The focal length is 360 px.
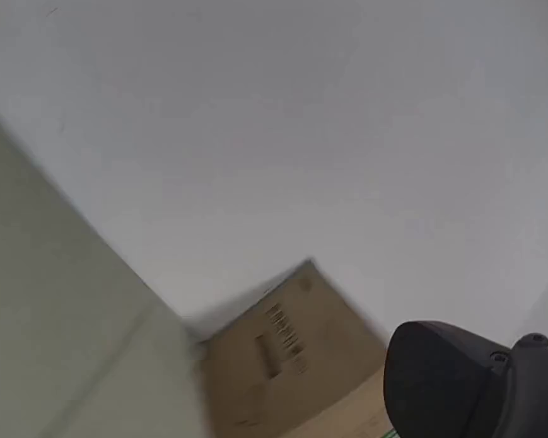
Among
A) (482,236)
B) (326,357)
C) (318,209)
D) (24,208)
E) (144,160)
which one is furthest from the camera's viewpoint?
(482,236)

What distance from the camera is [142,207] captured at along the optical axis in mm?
1111

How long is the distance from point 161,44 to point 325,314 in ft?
3.249

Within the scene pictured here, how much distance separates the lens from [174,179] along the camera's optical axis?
111.8cm

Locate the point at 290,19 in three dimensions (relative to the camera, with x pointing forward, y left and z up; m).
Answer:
(1.091, -0.084, 0.664)

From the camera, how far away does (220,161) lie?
1.143 meters

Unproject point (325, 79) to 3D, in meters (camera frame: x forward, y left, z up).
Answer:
(1.167, -0.193, 0.467)

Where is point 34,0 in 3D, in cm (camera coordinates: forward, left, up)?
(83.9, 76.7, 72.1)

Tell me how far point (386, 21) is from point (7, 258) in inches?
54.59

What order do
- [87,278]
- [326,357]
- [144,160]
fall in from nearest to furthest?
[87,278]
[326,357]
[144,160]

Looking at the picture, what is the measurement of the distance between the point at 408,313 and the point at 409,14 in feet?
3.897

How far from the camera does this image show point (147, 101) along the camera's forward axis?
1037 mm

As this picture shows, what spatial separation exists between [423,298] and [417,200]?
0.433m

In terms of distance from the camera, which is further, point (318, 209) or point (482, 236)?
point (482, 236)

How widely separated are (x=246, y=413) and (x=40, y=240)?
0.686m

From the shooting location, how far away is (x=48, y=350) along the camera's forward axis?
20.34 inches

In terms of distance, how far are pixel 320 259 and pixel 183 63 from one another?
832 mm

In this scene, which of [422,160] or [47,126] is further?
[422,160]

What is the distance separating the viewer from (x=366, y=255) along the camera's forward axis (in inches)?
53.53

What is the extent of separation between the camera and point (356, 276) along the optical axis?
4.503 ft

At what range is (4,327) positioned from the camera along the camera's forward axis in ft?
1.447

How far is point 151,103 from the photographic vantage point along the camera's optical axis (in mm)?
1041

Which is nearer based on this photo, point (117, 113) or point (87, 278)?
point (87, 278)
